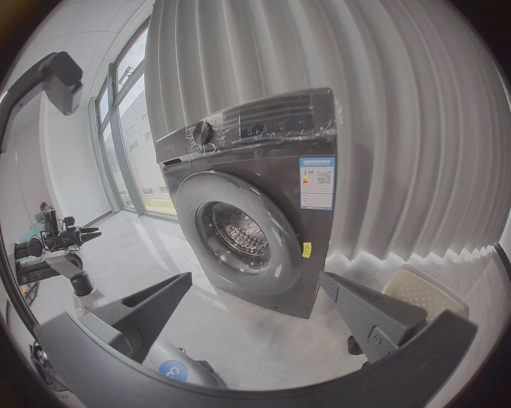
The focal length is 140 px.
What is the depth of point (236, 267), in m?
0.520
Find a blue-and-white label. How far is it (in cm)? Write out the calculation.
Pixel: (317, 182)
Edge pixels: (300, 183), (334, 183)
Size in the image = 334 − 300 = 34 px
Actual size ≈ 6.7 cm
Distance from the camera = focal length × actual size / size in the image = 140 × 6.7 / 34 = 27.6 cm
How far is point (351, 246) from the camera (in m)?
0.724
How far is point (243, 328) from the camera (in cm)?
52.4
